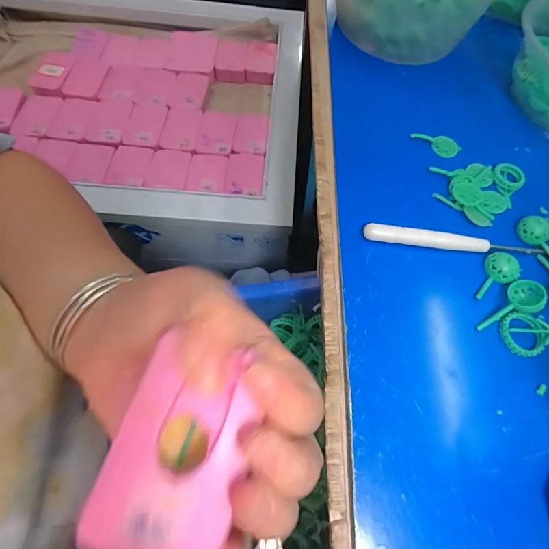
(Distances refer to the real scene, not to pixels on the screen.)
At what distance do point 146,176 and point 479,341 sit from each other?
40.1cm

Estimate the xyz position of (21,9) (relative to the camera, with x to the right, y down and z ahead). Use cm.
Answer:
(-38.5, -40.7, 58.0)

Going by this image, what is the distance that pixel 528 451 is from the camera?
19.8 centimetres

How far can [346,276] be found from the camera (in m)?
0.23

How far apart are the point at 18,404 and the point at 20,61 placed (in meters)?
0.57

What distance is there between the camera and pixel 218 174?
47.4 cm

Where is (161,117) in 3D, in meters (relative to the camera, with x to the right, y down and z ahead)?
(-0.149, -0.209, 0.501)

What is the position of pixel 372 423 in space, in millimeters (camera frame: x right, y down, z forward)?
(52, 76, 203)

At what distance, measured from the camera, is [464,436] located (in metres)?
0.20

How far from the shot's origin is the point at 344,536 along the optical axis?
0.620 feet

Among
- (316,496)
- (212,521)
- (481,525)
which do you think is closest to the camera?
(212,521)

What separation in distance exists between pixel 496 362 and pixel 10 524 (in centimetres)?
24.3

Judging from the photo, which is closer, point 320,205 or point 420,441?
point 420,441

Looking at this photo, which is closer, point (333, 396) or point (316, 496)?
point (333, 396)

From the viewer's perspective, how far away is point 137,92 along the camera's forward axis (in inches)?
20.36

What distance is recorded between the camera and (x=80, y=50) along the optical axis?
0.57 metres

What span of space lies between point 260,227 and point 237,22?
372 millimetres

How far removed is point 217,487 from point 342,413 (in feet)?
0.29

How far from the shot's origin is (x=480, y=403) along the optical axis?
20.7 cm

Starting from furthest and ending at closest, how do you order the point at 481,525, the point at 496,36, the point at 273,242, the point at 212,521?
the point at 273,242, the point at 496,36, the point at 481,525, the point at 212,521

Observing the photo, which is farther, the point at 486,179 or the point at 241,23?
the point at 241,23

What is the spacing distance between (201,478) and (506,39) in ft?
1.46

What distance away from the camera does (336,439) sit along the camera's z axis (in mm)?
204
